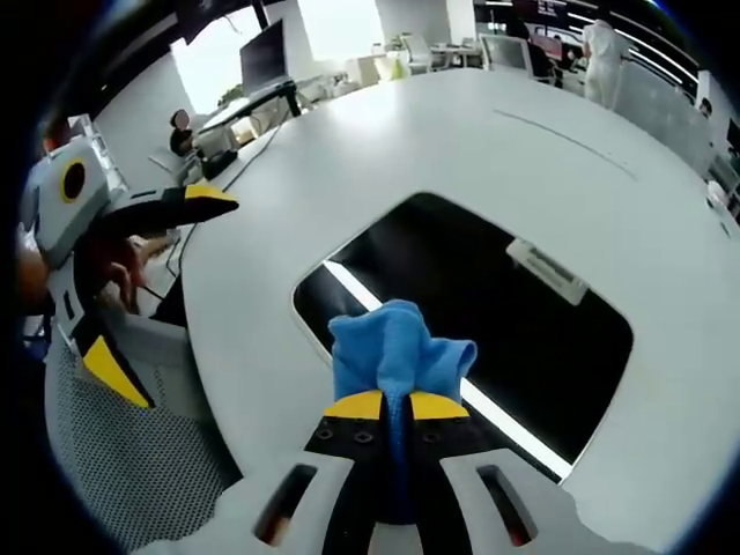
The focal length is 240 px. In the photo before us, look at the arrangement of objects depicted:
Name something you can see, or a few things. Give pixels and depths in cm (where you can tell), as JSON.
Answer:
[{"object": "mirror", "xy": [497, 312]}, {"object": "bunched cloth", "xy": [393, 353], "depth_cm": 11.7}]

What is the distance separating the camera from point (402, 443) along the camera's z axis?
0.275 feet

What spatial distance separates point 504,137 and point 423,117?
15.0cm

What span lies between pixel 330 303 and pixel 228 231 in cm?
20.2

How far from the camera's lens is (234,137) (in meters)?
1.840

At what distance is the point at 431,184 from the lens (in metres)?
0.234

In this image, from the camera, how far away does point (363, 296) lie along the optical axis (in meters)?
0.169

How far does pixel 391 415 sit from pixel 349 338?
0.050 m

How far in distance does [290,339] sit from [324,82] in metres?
5.329

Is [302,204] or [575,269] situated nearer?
[575,269]

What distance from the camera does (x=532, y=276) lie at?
0.153 meters

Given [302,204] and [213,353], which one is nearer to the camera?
[213,353]

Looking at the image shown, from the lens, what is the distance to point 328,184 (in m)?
0.267

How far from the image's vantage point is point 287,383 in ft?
0.481

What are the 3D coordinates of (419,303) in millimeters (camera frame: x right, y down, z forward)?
(22, 13, 159)

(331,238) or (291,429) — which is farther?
(331,238)

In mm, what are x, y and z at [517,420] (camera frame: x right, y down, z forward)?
(73, 77, 107)

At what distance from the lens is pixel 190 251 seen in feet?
0.867
